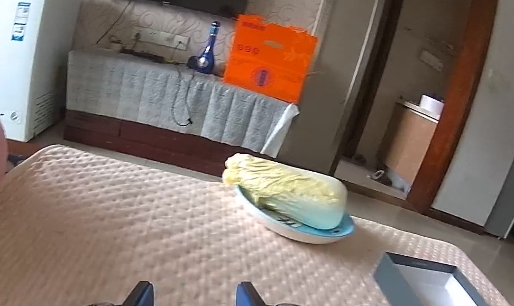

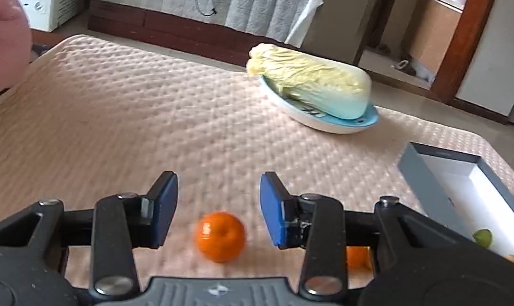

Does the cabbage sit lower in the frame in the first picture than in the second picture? yes
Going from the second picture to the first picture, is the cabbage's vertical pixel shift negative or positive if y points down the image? positive
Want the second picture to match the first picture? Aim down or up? up
